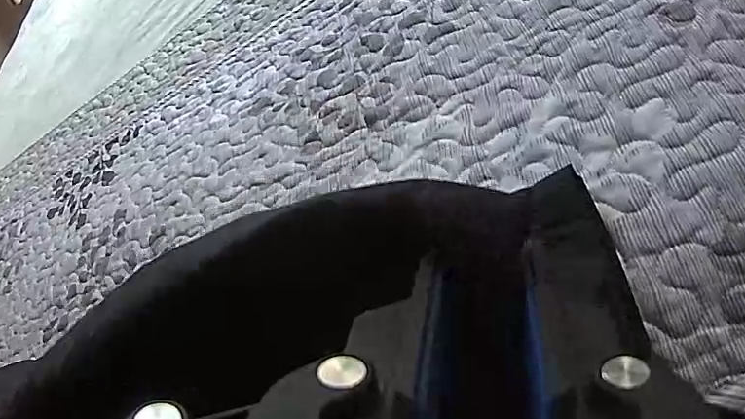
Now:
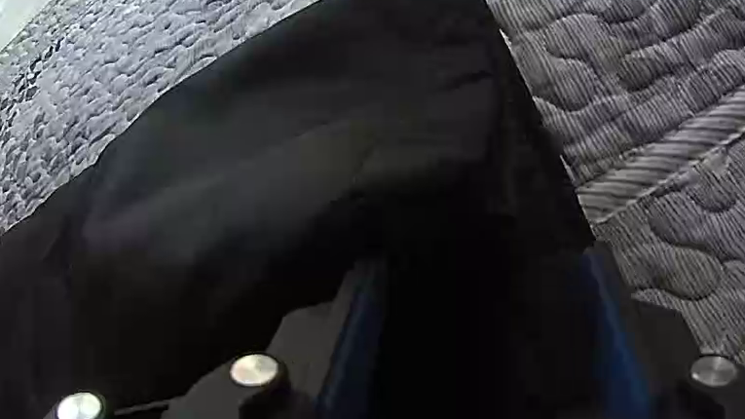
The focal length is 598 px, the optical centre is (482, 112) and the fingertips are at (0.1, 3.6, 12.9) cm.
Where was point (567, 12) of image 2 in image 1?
[680, 240]
